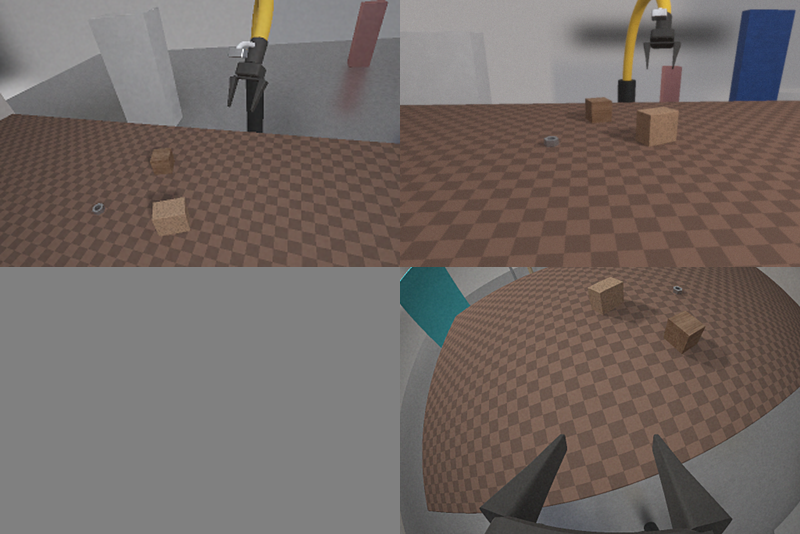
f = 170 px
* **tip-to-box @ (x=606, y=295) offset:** Left 2 centimeters; up 20 centimeters; forward 26 centimeters
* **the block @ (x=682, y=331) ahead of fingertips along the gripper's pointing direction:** 18 centimeters
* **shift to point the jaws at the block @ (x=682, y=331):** Right 12 centimeters; up 11 centimeters
